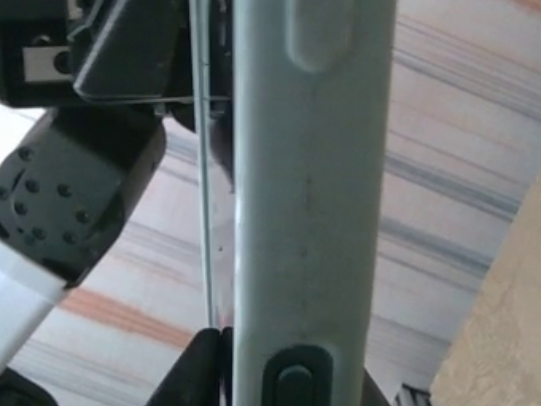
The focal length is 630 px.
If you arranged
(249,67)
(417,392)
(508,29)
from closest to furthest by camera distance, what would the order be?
(249,67), (508,29), (417,392)

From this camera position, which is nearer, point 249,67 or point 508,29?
point 249,67

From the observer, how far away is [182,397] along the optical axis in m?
0.081

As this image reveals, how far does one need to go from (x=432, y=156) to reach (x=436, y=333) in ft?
0.715

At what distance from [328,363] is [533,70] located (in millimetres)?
684

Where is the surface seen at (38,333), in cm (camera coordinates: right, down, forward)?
(-28.7, 16.1, 78.9)

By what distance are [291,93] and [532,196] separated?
635 millimetres

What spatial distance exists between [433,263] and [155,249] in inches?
12.88

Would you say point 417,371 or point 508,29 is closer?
point 508,29

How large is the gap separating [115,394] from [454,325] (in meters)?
0.428

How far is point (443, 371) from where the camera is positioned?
69.3 cm

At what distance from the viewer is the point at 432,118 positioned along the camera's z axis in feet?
2.258

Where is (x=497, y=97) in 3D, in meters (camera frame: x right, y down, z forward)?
(0.248, -0.115, 0.678)

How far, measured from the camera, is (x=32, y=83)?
15.7 cm

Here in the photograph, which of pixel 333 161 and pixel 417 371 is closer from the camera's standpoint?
pixel 333 161

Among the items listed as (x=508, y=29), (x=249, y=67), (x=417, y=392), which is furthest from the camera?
(x=417, y=392)

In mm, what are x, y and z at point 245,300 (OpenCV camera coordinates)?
(-2, 9, 61)

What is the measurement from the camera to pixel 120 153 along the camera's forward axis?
270 mm

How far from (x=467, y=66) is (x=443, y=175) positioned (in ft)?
0.409

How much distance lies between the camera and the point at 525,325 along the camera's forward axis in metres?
0.564

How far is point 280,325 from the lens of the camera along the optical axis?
0.062 meters

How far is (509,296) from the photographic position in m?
0.606

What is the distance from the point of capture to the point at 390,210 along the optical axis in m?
0.724
